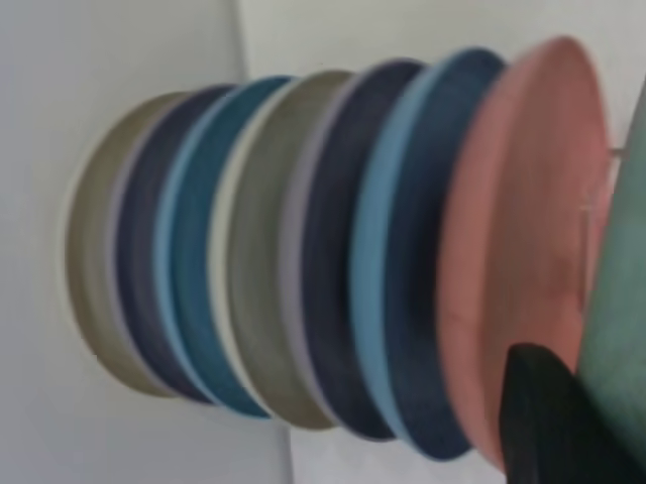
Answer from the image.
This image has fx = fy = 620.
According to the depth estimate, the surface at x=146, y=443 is 59.8 cm from the camera.
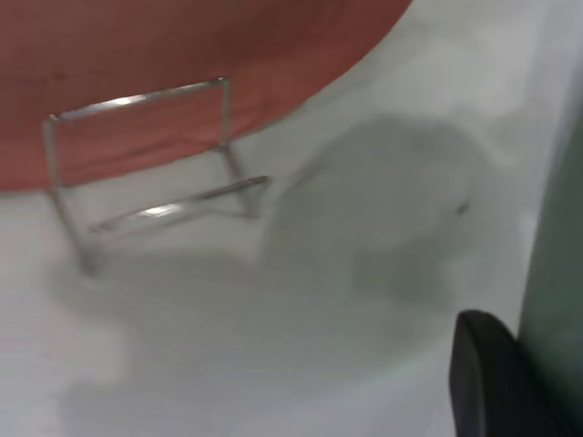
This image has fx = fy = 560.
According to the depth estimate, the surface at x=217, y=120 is 23.0 cm from the camera.
